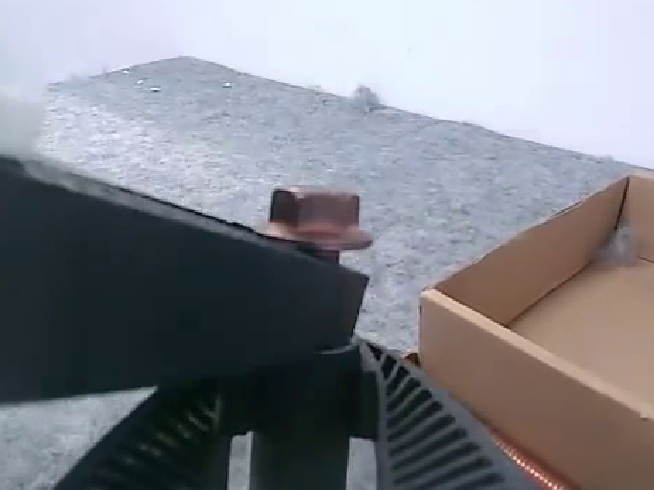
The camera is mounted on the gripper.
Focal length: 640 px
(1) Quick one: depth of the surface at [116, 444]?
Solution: about 3.6 inches
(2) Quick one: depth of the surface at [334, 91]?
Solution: about 23.8 inches
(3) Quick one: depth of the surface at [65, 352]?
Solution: about 2.7 inches
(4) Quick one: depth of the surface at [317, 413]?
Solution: about 4.7 inches
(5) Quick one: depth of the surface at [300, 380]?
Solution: about 4.6 inches
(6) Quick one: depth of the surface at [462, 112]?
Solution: about 20.4 inches
